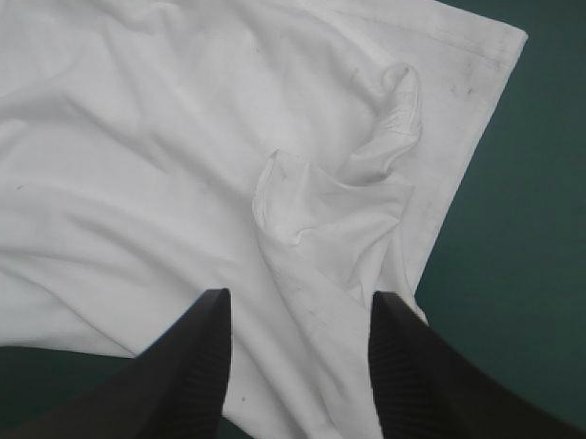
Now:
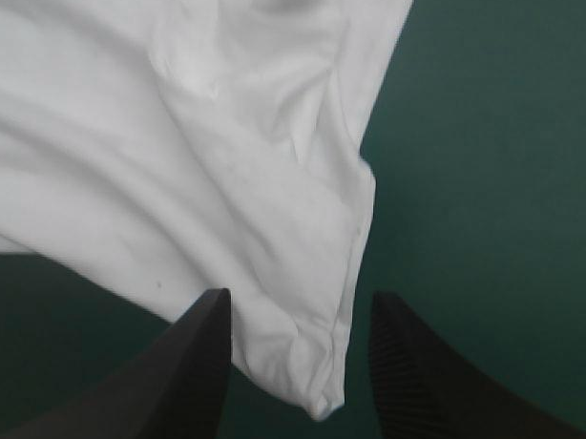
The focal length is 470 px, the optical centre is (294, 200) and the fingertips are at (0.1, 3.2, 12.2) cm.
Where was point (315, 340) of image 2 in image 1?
out of view
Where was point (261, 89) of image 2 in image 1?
[339, 242]
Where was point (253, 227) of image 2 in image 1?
[328, 367]
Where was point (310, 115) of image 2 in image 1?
[376, 264]
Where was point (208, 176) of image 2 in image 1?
[294, 317]
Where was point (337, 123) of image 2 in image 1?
[397, 270]
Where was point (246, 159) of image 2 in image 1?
[326, 306]
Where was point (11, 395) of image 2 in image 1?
out of view
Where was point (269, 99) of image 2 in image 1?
[345, 252]
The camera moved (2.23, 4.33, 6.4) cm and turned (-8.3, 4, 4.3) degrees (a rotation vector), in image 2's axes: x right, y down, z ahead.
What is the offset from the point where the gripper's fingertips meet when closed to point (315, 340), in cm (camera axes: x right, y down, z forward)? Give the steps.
Same point in image 1: out of view, so can't triangulate
Depth by eye ≈ 24.8 cm
Right of the camera = (x - centre x) · depth / focal length = (315 - 294) · 24.8 / 470 = 1.1 cm
Down from the camera = (y - centre y) · depth / focal length = (340 - 200) · 24.8 / 470 = 7.4 cm
Offset = (right, down, depth) - fingertips = (1.1, 7.4, 24.8) - (0.1, 3.2, 12.2) = (1.0, 4.2, 12.6) cm
Between the fingers? no
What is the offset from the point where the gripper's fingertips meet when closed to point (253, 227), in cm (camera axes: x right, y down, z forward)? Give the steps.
Same point in image 1: (328, 367)
Lens distortion: small
Without the rotation = (328, 367) rotated by (8.3, -4, -4.3) degrees = (304, 292)
Parallax in y = 292 - 227 = 65 px
Pixels from centre = 292 - 200 = 92 px
Depth = (focal length · move down - pixels from centre · move ahead) / parallax = (470 · 4.33 - 92 · 6.4) / 65 = (2035.1 - 588.8) / 65 = 1446.3 / 65 = 22.3 cm
Right of the camera = (x - centre x) · depth / focal length = (253 - 294) · 22.3 / 470 = -1.9 cm
Down from the camera = (y - centre y) · depth / focal length = (227 - 200) · 22.3 / 470 = 1.3 cm
Offset = (right, down, depth) - fingertips = (-1.9, 1.3, 22.3) - (0.1, 3.2, 12.2) = (-2.0, -1.9, 10.1) cm
Between the fingers? no
